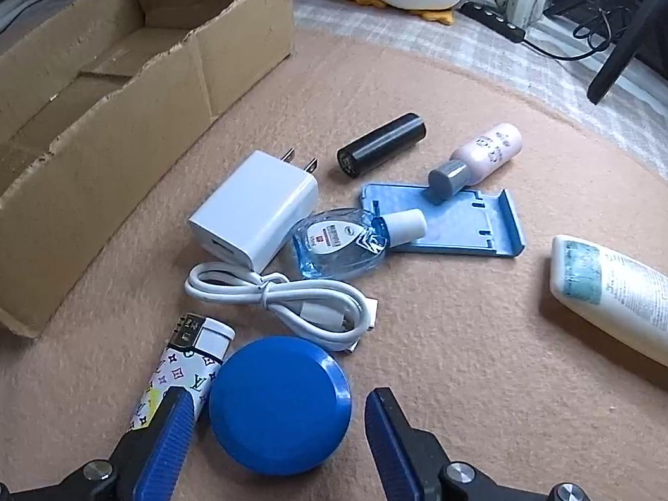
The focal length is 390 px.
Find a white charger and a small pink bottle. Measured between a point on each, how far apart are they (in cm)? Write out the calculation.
White charger: pixel (257, 210), depth: about 15.3 cm
Small pink bottle: pixel (482, 156), depth: about 16.4 cm
Gap across the image: about 11.3 cm
Depth gap = 16.4 - 15.3 = 1.1 cm
Straight-line distance = sqrt(gap across the image^2 + depth gap^2) = sqrt(11.3^2 + 1.1^2) = 11.4 cm
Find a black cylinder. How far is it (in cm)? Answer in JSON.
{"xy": [381, 147], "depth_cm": 17.7}
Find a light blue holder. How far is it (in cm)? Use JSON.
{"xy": [460, 219], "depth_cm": 16.7}
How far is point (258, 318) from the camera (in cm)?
15.7
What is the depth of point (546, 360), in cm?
14.0
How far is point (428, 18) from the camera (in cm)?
26.6
